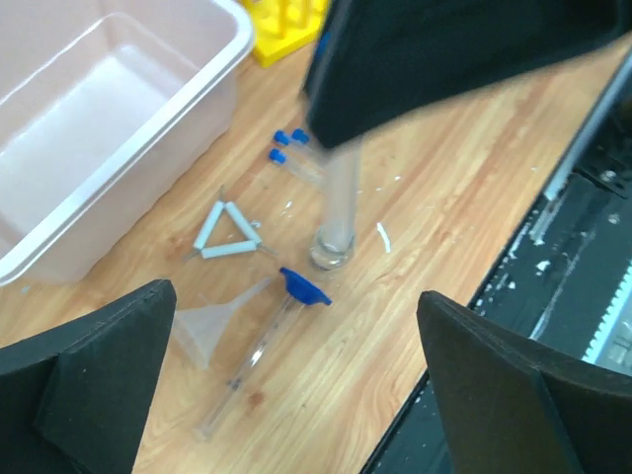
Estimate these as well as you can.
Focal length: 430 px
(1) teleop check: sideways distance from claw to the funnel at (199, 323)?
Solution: left by 8.8cm
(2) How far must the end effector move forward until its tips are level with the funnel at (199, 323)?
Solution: 10.7cm
